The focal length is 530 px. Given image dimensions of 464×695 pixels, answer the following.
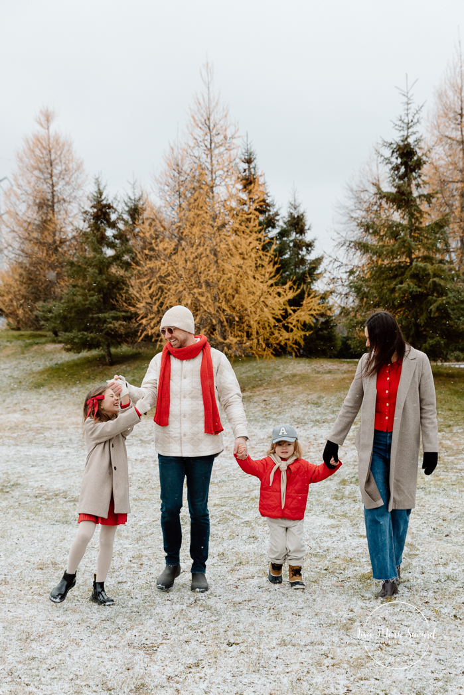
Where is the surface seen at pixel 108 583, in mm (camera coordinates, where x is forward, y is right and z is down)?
(3994, -932, 1787)

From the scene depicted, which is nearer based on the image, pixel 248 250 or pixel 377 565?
pixel 377 565

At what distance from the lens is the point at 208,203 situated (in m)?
14.3

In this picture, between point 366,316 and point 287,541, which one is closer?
point 287,541

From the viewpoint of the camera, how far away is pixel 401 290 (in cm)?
1277

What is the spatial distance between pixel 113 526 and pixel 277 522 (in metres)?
1.16

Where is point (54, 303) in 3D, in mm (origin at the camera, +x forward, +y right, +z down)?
(20484, -6862, -1709)

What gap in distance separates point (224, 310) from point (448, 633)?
11.3 metres

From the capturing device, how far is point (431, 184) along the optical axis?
47.4ft

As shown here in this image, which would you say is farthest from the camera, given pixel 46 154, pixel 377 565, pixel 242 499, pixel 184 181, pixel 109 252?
pixel 46 154

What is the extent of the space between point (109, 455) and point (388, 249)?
1125 centimetres

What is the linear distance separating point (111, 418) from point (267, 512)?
4.28 feet

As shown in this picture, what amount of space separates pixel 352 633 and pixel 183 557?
1870mm

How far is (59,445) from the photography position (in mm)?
10352

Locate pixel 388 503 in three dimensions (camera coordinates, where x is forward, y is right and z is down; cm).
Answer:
(345, 102, 102)

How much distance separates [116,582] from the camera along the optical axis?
4020 mm

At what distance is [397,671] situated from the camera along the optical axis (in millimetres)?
2701

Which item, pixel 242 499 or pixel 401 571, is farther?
pixel 242 499

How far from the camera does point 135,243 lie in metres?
21.0

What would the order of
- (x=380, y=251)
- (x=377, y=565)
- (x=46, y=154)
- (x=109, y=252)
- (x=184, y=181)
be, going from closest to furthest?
(x=377, y=565) < (x=380, y=251) < (x=184, y=181) < (x=109, y=252) < (x=46, y=154)

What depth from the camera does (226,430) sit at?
11734 mm

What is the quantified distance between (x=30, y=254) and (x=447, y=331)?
65.3ft

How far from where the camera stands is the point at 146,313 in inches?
621
